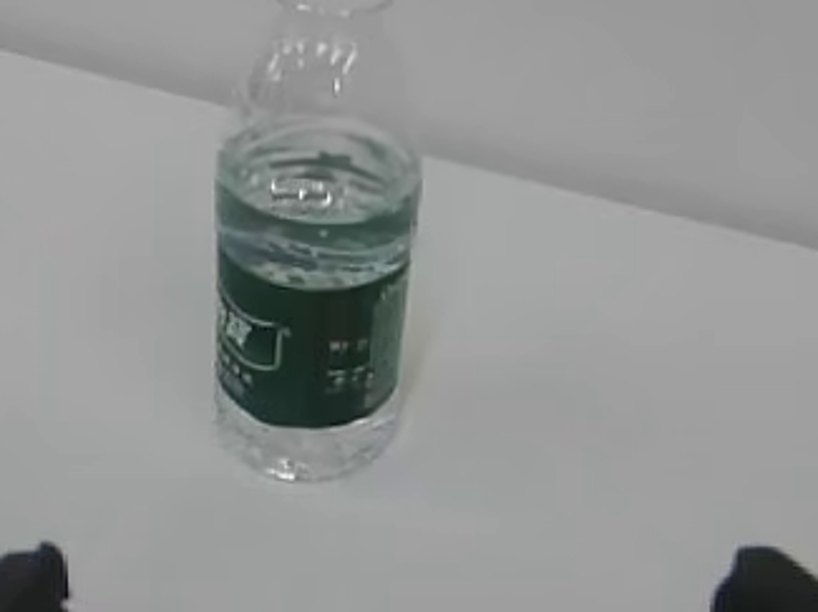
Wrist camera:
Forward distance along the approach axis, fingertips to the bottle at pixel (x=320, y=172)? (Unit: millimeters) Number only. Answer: 226
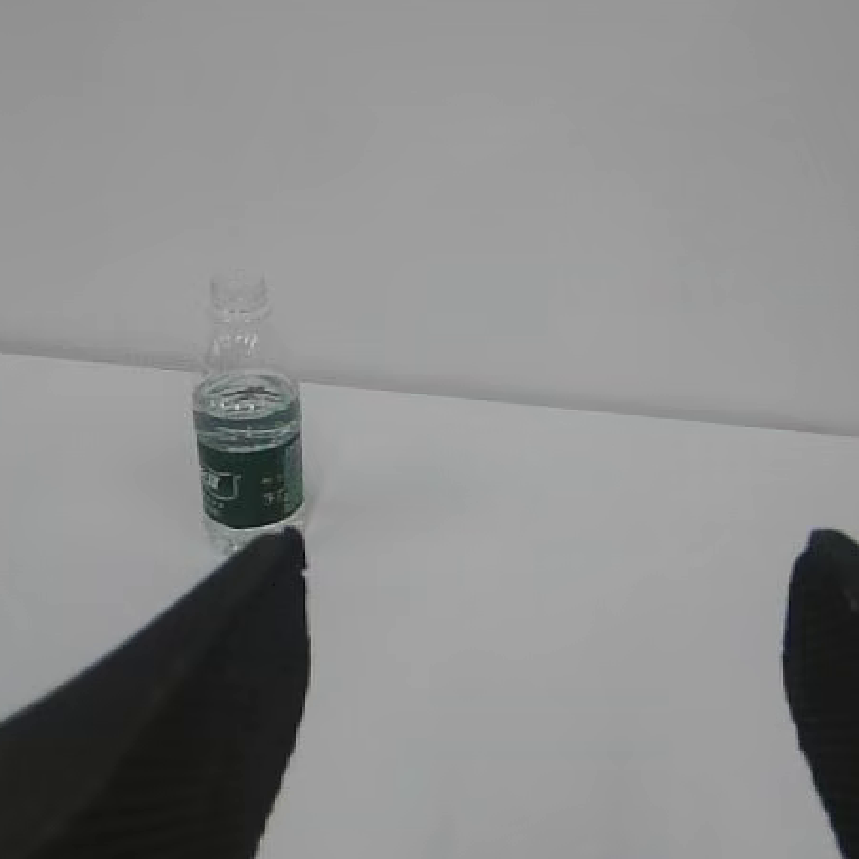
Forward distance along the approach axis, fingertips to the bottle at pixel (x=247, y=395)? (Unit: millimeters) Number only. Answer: 381
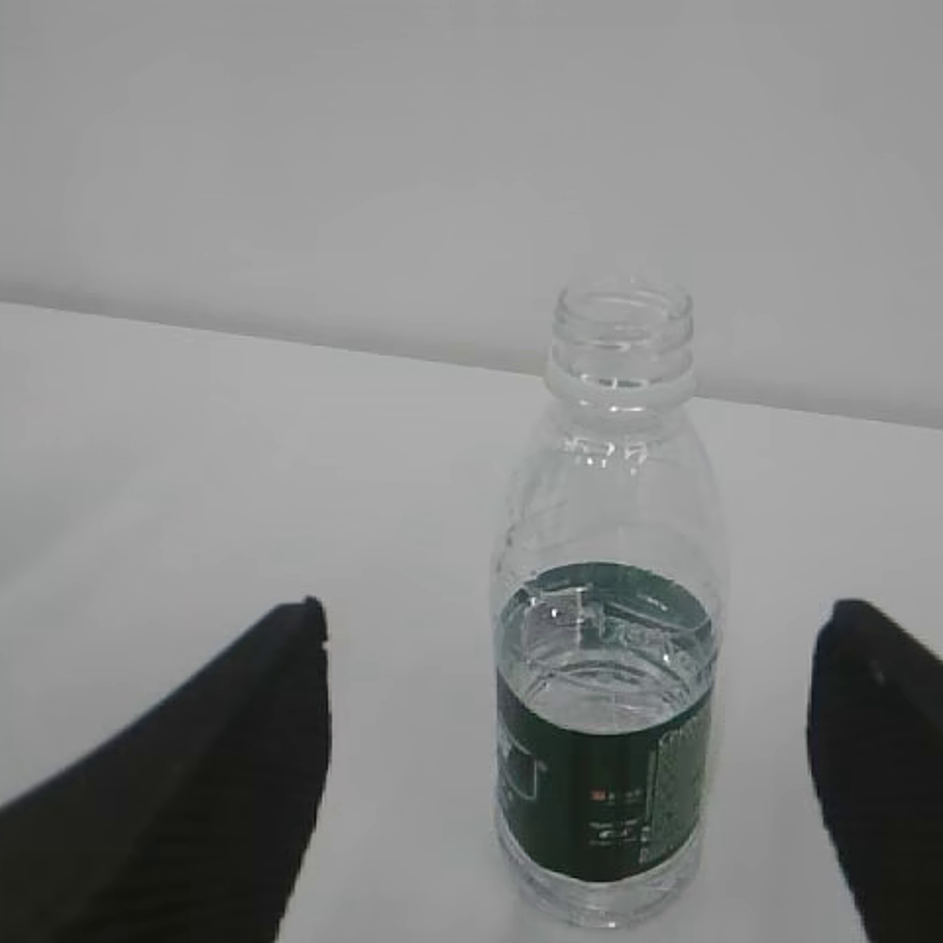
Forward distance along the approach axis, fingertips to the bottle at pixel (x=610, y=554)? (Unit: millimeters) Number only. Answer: 87
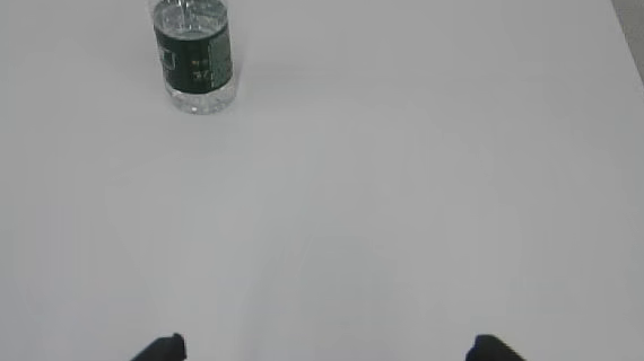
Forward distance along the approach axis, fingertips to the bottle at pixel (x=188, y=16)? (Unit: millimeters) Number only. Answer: 341
